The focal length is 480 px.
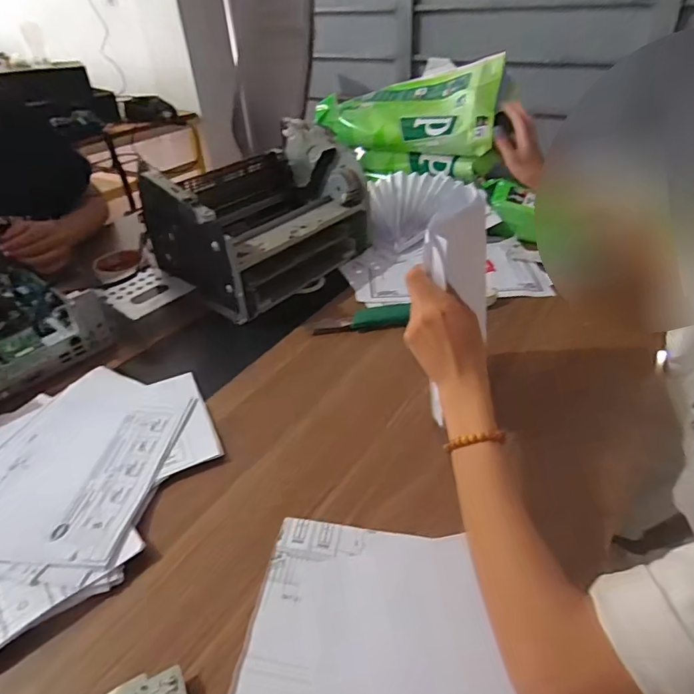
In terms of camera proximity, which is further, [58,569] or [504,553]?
[58,569]

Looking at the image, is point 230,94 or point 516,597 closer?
point 516,597

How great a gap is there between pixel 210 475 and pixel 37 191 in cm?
164.7

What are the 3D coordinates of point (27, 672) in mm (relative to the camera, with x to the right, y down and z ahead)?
(-231, 235, 346)

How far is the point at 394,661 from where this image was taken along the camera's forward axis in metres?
0.35

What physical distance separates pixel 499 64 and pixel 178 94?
59.80 inches

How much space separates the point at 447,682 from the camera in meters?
0.34

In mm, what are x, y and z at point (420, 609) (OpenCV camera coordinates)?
(57, 204, 372)

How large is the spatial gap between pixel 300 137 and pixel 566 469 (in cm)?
68.5

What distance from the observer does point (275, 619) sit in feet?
1.21

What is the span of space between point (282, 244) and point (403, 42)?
1546 millimetres

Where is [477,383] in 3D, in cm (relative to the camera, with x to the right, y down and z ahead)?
(11.3, 3.1, 41.2)

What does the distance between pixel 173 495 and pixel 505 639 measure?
308 mm

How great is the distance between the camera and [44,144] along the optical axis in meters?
1.64

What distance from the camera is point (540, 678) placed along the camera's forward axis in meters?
0.31

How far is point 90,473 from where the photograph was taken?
1.539 feet

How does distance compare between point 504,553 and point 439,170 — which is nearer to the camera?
point 504,553

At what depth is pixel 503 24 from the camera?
67.83 inches

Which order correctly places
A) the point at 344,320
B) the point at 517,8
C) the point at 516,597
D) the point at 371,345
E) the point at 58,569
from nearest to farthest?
the point at 516,597 < the point at 58,569 < the point at 371,345 < the point at 344,320 < the point at 517,8

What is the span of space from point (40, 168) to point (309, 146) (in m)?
1.30

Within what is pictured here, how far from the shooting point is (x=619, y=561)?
59.0 cm

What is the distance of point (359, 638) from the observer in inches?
14.35

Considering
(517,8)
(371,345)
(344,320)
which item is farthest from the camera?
(517,8)
